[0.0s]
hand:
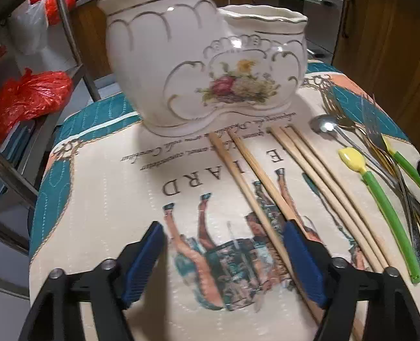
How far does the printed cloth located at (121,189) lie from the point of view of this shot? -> 14.7 cm.
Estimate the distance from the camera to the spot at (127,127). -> 19.0 cm.
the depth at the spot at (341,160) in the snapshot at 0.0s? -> 14.5 cm.
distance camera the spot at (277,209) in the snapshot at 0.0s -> 12.6 cm.
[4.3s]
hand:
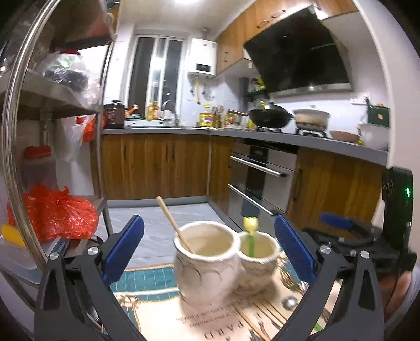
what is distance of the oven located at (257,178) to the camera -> 92.7 cm.
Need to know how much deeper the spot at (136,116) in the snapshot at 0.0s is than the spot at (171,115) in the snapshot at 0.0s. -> 4.8 cm.
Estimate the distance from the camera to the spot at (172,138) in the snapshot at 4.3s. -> 147.8 cm.
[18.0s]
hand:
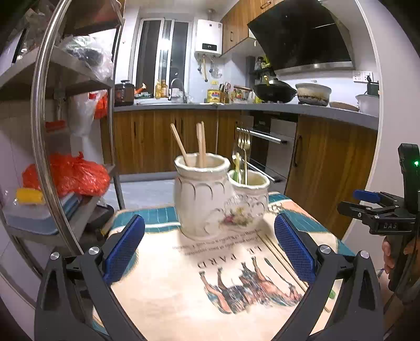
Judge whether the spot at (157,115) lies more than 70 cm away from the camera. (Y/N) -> Y.
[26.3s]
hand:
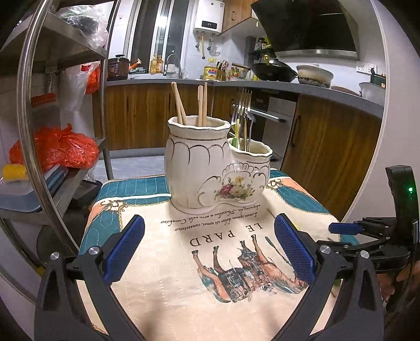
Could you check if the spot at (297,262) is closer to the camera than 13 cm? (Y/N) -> Y.
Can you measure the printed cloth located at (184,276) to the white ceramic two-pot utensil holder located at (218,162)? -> 14.1 cm.
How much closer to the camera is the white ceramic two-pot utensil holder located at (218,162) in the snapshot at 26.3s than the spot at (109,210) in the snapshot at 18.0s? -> 52.4 cm.
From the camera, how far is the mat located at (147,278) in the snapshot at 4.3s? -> 23.7 cm.
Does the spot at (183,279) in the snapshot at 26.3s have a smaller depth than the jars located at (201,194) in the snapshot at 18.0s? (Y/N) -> Y.
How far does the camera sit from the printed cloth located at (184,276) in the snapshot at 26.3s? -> 14.9 cm.
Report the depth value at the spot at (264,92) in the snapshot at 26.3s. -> 80.8 cm.
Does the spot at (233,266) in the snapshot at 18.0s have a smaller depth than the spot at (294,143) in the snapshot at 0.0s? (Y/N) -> N.
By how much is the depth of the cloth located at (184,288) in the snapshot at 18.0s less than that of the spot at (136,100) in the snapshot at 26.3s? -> 112.0 cm.
